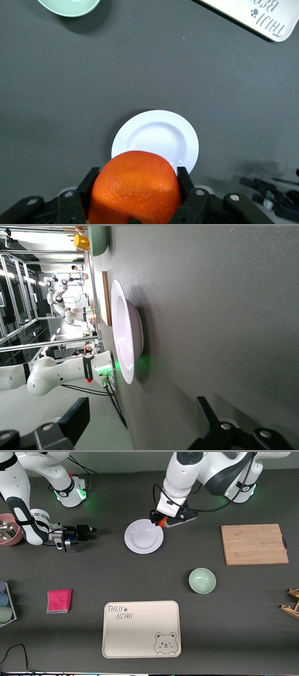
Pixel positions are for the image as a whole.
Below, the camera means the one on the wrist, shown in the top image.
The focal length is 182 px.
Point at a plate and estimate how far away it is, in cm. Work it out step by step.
Position in the image: (156, 139)
Edge pixels: (119, 129), (198, 148)
Span in the image = sqrt((198 - 119)^2 + (148 - 129)^2) = 81 px
Physical span: about 20.5 cm
Depth = focal length * physical span / span in the image = 182 * 20.5 / 81 = 46.1 cm
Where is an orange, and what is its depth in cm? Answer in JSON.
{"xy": [136, 187], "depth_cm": 11.4}
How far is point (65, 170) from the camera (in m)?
0.459
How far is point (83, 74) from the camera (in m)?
0.411
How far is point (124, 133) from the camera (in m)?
0.425
